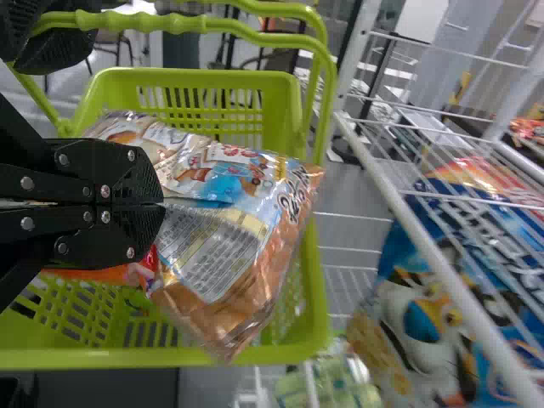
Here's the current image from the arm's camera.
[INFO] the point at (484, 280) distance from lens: 13 in
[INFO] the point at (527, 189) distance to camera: 15 in
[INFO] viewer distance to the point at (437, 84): 91 in
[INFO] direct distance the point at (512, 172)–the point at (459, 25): 83 in
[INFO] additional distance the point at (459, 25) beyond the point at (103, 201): 75 in
